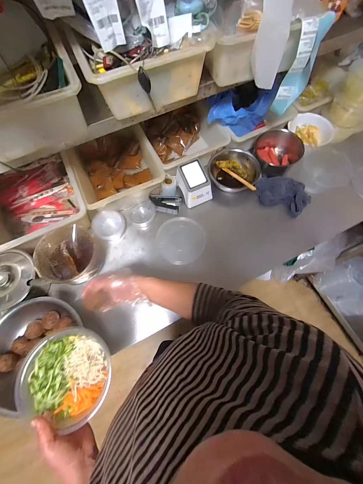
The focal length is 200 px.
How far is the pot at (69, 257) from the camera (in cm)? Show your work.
Opposite edges: (33, 254), (106, 254)
True size ≈ 22.8 cm
Apparent size = 106 - 33 = 73 px
Distance from the camera = focal length · true size / apparent size = 200 · 22.8 / 73 = 62.5 cm
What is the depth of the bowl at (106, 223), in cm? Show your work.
Opposite edges: (90, 225), (126, 225)
True size ≈ 11.9 cm
Apparent size = 126 - 90 = 36 px
Distance from the camera = focal length · true size / apparent size = 200 · 11.9 / 36 = 66.1 cm
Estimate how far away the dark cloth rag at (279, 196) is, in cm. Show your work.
Opposite edges: (255, 182), (308, 204)
True size ≈ 21.1 cm
Apparent size = √((308 - 255)² + (204 - 182)²) = 57 px
Distance from the camera = focal length · true size / apparent size = 200 · 21.1 / 57 = 74.0 cm
